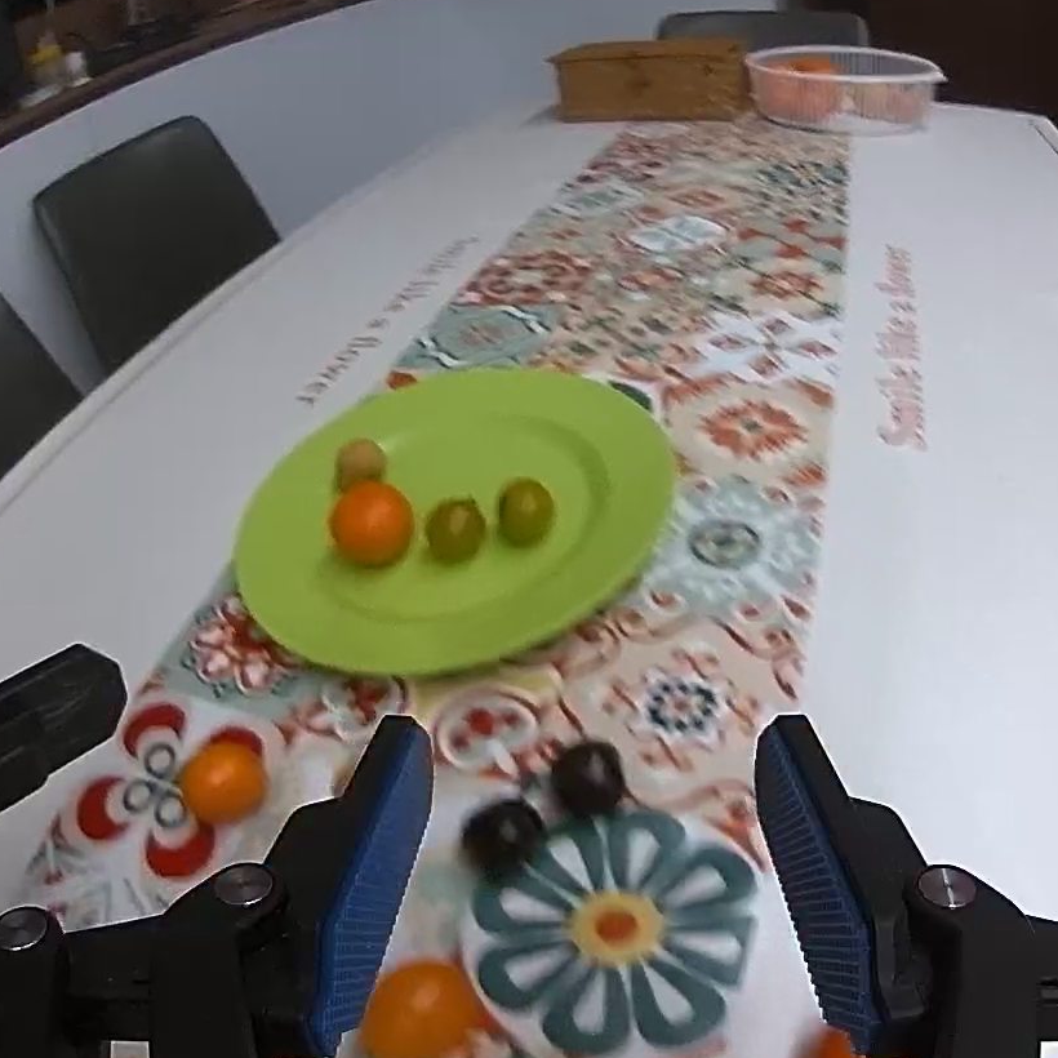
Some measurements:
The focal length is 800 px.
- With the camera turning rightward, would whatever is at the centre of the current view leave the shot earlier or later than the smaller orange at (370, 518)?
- Later.
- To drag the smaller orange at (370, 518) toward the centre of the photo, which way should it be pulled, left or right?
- Right.
